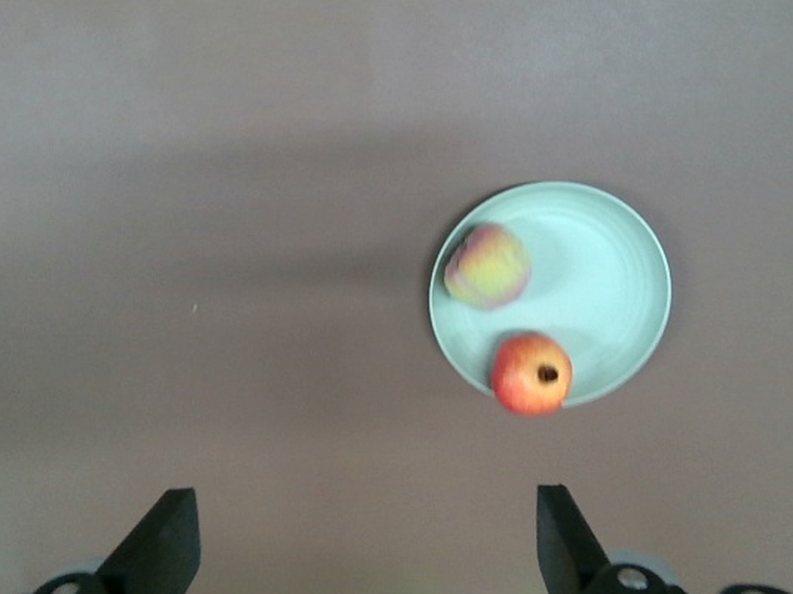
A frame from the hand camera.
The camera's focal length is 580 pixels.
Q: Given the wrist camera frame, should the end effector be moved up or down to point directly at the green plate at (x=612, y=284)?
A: Up.
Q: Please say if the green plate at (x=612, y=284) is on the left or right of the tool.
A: Right.
